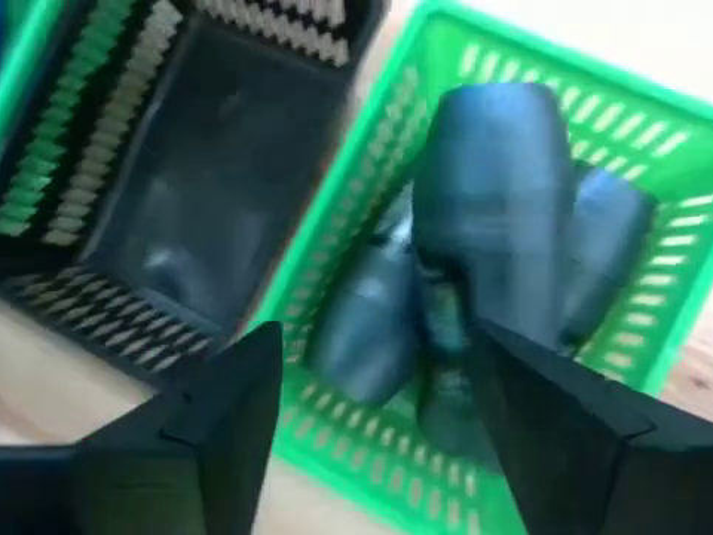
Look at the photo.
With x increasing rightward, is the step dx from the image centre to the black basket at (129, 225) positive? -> no
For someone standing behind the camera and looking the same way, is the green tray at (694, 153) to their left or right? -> right
